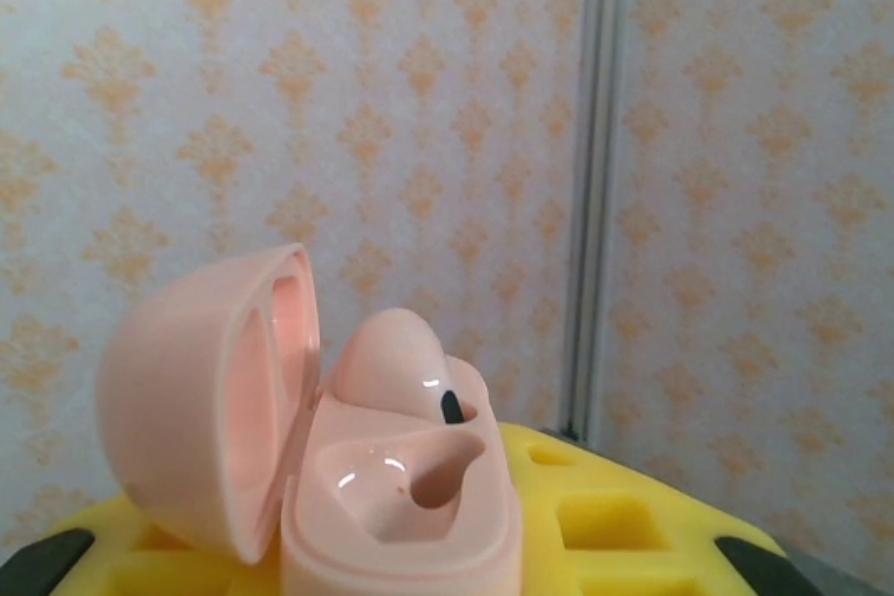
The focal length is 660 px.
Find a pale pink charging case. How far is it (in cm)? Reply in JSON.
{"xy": [293, 462], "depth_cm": 6.6}
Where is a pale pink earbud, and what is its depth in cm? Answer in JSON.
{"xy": [390, 365], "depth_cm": 7.3}
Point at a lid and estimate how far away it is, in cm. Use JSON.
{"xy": [208, 370], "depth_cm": 5.2}
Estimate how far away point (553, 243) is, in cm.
81.3
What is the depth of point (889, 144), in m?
0.597
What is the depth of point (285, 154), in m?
0.535
